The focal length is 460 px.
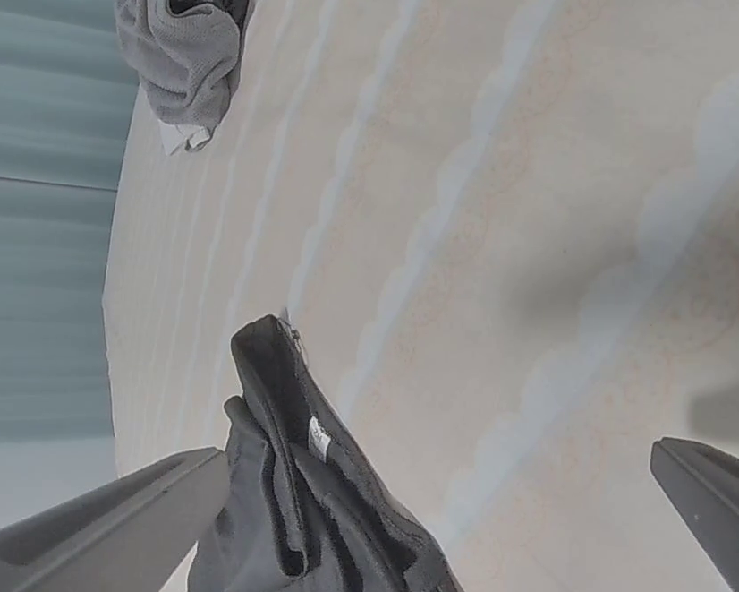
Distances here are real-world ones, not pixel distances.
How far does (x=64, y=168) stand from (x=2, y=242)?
1.357 ft

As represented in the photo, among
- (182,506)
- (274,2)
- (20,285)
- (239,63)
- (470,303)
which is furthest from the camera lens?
(20,285)

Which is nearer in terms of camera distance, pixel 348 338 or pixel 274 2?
pixel 348 338

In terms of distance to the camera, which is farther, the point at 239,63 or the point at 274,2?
the point at 239,63

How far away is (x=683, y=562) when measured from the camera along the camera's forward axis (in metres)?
0.096

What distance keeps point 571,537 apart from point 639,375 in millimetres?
55

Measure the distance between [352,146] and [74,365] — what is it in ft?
7.905

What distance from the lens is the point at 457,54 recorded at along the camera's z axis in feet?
0.520

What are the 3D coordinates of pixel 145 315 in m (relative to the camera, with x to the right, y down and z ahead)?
(-0.360, 0.038, 0.720)

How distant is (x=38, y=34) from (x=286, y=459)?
5.298 ft

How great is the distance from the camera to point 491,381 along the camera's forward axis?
5.85 inches

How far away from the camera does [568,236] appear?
12.3 centimetres

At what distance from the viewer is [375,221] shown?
0.664 feet

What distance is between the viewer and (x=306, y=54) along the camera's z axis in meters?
0.263

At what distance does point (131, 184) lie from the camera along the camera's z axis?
3.406 feet

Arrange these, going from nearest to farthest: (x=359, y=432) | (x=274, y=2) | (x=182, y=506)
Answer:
(x=182, y=506), (x=359, y=432), (x=274, y=2)

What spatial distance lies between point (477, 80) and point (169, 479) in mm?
150

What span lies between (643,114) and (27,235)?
2047 mm

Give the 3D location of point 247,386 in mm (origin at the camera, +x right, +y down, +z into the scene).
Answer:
(-69, 51, 261)

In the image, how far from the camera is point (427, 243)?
175 millimetres

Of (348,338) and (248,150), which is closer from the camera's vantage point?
(348,338)

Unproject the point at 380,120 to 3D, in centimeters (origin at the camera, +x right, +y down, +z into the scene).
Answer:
(0.4, -7.9, 19.9)

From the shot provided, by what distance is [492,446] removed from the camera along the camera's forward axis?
0.148m
